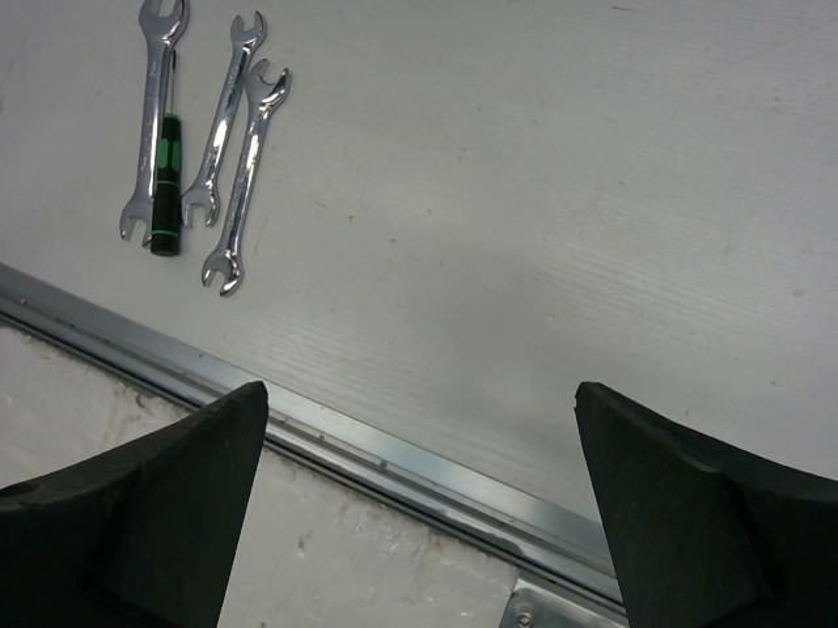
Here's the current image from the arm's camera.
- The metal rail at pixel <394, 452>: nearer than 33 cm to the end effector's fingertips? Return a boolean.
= True
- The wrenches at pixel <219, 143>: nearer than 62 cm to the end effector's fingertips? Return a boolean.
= True
